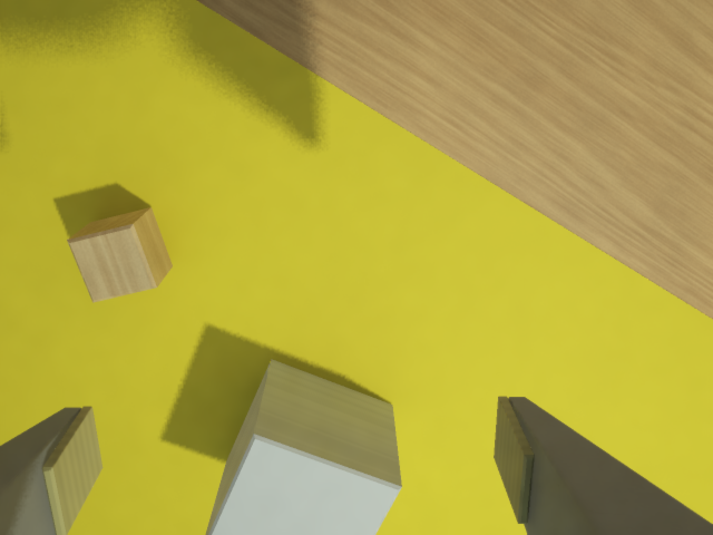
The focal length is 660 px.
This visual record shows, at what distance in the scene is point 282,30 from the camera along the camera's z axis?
227mm

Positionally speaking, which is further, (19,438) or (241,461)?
(241,461)

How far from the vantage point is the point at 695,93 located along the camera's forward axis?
23.6 centimetres

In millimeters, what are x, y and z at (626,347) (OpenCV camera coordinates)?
(111, 33, 270)

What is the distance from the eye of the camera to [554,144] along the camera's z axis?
0.242 metres

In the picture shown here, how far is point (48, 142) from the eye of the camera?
0.239 m

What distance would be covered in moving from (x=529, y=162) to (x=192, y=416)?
0.173 metres

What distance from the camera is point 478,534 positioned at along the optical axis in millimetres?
302

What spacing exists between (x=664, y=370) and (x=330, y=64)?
0.184 meters

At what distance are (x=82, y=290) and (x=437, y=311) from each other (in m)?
0.141

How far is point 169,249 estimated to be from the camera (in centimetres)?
25.4

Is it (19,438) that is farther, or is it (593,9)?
(593,9)

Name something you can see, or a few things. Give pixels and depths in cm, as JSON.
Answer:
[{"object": "block", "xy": [309, 461], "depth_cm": 22.2}]

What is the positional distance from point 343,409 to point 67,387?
117 mm

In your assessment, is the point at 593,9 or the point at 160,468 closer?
the point at 593,9

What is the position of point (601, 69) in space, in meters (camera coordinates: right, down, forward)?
(0.087, -0.070, 0.233)

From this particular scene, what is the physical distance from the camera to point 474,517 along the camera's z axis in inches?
11.77

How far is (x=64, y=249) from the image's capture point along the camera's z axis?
0.253m
